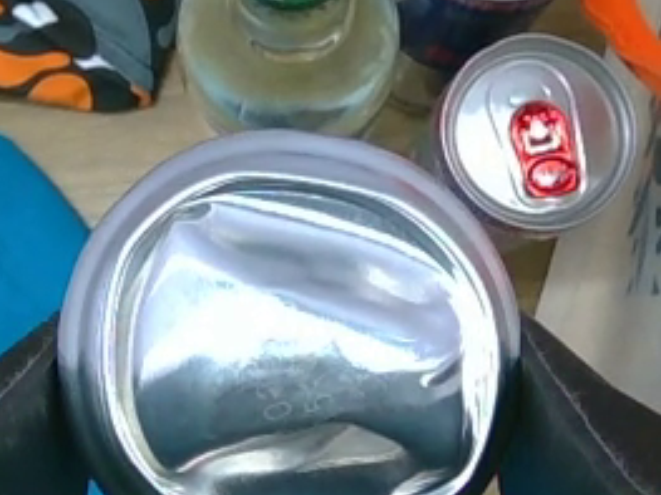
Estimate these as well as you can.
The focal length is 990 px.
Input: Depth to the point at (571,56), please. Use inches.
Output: That's 10.2 inches.
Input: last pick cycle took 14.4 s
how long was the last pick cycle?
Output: The last pick cycle took 14.4 s.
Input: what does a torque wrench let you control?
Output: how tight a fastener gets
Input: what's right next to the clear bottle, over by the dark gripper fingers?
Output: A dented metal can is next to the bottle, between the gripper fingers.
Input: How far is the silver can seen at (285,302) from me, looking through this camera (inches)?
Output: About 4.7 inches from the camera.
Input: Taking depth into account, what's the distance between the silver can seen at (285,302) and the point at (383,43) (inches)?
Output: ~6.5 inches
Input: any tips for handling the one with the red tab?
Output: Keep it upright and grip it gently by the sides so it doesn't dent or spill.
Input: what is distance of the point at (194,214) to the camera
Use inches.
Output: I'd say 4.8 inches.
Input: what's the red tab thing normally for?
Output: opening the can
